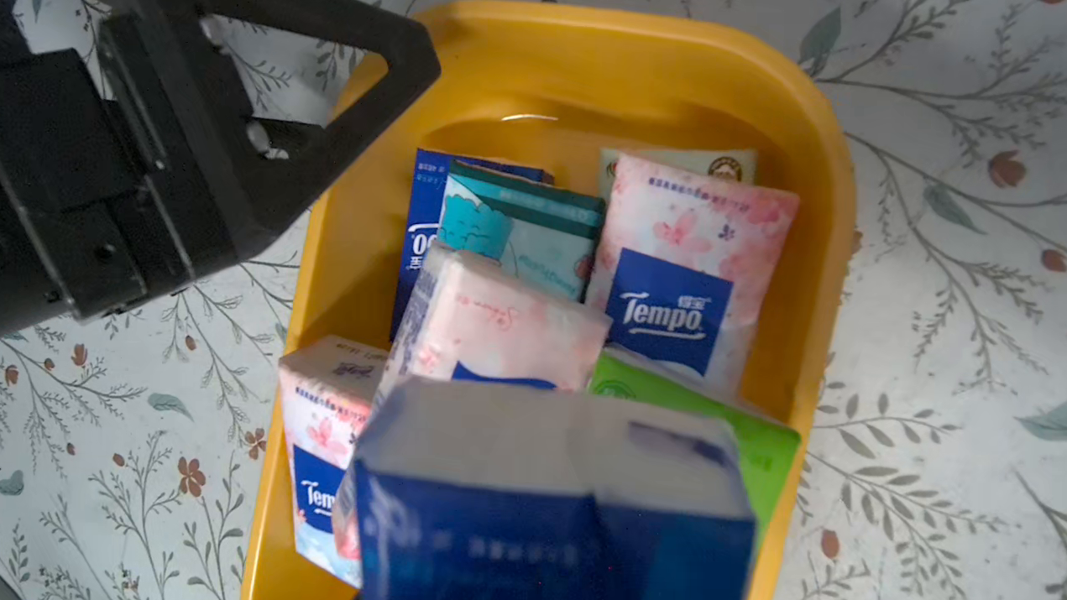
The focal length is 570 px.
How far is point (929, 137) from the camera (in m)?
0.195
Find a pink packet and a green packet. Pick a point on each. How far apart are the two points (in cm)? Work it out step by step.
Pink packet: at (694, 232), depth ≈ 15.9 cm
Green packet: at (627, 376), depth ≈ 14.4 cm
Gap across the image ≈ 4.1 cm
Depth gap = 15.9 - 14.4 = 1.5 cm
Total distance = √(gap across the image² + depth gap²) = √(4.1² + 1.5²) = 4.4 cm
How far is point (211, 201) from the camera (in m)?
0.112
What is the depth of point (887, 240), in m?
0.198
